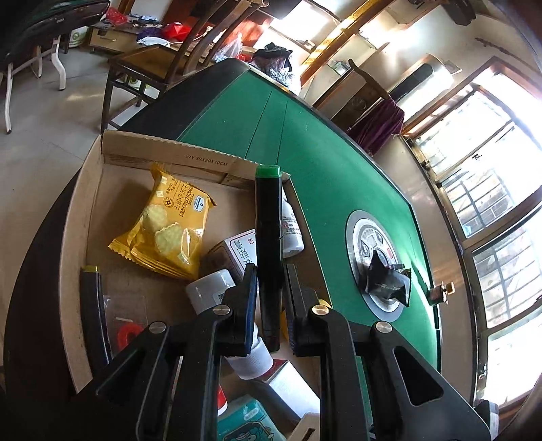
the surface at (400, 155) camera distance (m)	1.693
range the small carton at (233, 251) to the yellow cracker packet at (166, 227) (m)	0.051
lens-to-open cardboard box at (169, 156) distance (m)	0.164
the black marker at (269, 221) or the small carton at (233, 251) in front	black marker
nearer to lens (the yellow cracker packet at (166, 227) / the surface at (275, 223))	surface at (275, 223)
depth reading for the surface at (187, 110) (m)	0.250
